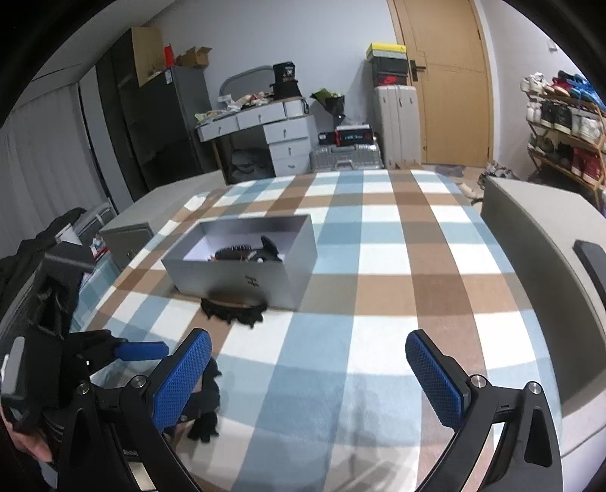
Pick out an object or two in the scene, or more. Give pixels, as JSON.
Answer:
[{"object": "shoe rack", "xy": [561, 125]}]

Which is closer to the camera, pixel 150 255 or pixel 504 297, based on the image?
pixel 504 297

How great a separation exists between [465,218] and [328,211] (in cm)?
24.7

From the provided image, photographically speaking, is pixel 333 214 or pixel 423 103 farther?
pixel 423 103

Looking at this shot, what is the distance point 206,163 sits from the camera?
1889 mm

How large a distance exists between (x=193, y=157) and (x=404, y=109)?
177.9 cm

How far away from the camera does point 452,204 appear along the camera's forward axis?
0.37m

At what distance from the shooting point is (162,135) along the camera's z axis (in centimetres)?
165.1

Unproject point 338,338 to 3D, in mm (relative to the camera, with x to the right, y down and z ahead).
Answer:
(26, 71, 209)

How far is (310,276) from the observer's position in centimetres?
28.2

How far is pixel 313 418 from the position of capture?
0.15 meters

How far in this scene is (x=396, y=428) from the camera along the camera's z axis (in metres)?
0.13

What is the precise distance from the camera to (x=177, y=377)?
7.0 centimetres

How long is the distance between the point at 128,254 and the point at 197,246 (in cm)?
51.9

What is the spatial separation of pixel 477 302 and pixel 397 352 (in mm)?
110

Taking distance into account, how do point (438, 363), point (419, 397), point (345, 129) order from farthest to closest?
point (345, 129), point (419, 397), point (438, 363)

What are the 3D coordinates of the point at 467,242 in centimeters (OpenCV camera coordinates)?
(22.8, -2.9, 28.1)

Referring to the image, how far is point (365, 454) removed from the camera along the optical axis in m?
0.12
